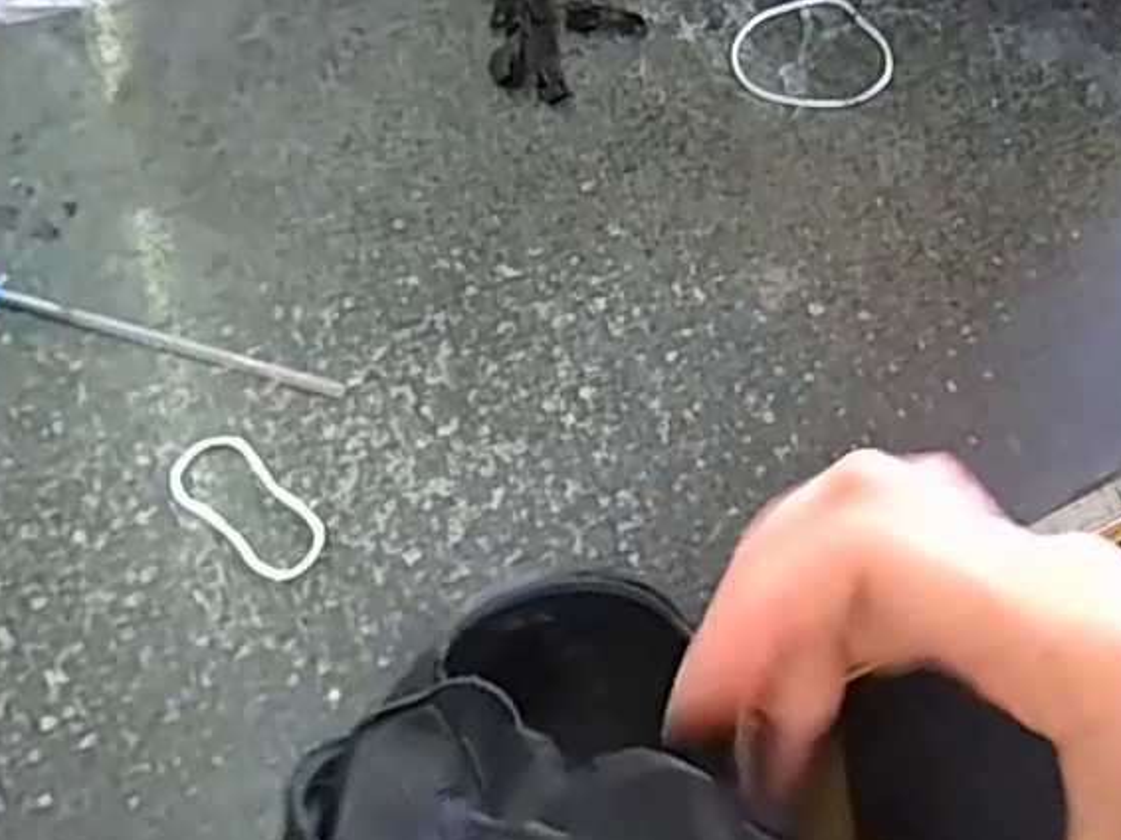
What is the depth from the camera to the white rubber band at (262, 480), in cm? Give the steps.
Opposite edges: (186, 448), (309, 571)
Actual size across the line of sight ≈ 4.7 cm
Apparent size = √((309 − 186)² + (571 − 448)²) = 174 px
Focal length ≈ 1120 px
Depth = focal length × actual size ÷ apparent size = 1120 × 4.7 ÷ 174 = 30.3 cm
